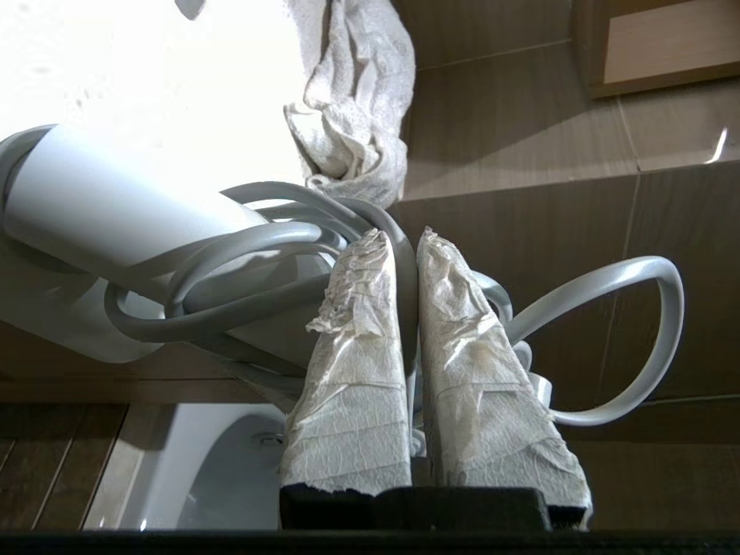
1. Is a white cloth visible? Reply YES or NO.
YES.
